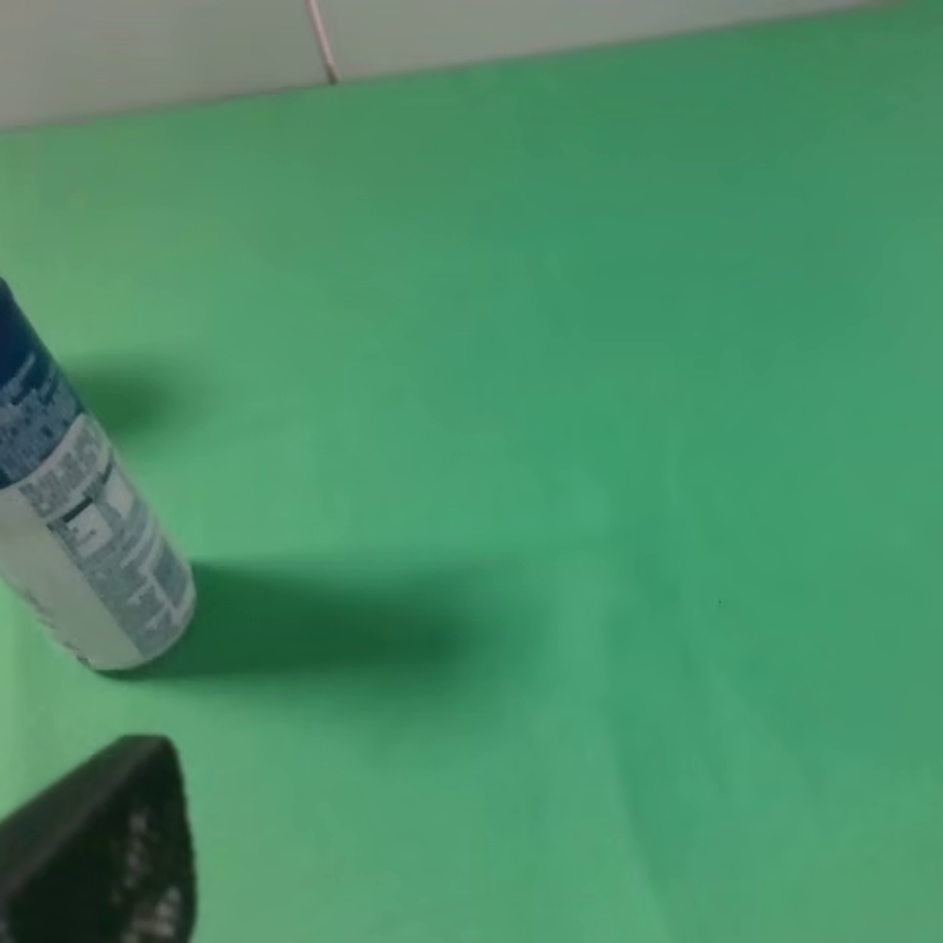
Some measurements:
<question>Tell me the distance between the camera and the bottle at column 55, row 501. (Unit: cm) Leave out the unit.</question>
<answer>34.8</answer>
<question>How big is the sideways gap from the hand to the bottle at column 55, row 501, and which way, in cm?</question>
<answer>15.9 left</answer>
